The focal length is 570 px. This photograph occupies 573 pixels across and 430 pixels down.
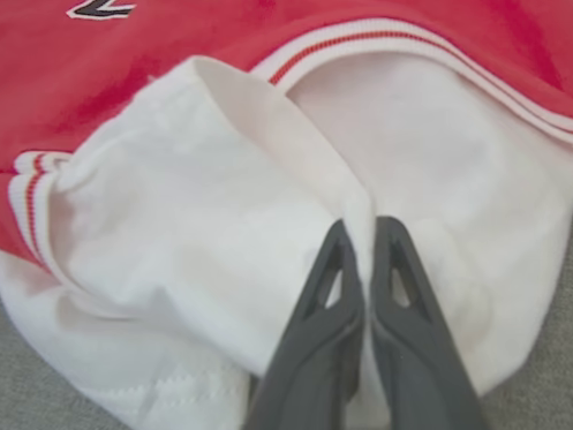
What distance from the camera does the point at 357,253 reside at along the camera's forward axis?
0.308ft

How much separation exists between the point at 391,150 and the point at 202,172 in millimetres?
41

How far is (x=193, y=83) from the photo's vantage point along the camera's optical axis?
0.117 meters

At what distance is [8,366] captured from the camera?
0.579ft

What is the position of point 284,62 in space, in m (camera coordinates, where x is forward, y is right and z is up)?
(0.129, -0.001, 0.035)

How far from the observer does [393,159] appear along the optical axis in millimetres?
123

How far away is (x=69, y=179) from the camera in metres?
0.133

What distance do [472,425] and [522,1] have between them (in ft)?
0.432

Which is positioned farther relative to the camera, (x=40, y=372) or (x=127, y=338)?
(x=40, y=372)

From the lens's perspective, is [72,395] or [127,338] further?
[72,395]

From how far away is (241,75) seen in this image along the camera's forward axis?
0.393ft

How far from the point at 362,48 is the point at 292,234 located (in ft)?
0.144

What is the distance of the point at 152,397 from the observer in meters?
0.138

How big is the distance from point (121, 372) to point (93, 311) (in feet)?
0.050

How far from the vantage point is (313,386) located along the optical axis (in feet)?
0.235

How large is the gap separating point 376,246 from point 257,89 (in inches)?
1.84

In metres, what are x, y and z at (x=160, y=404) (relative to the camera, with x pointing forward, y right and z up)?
(0.138, -0.028, -0.043)

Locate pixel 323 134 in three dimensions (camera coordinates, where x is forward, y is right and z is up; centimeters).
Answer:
(12.6, 0.8, 1.8)

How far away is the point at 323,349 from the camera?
7.6 cm

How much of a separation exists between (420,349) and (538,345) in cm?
6.9
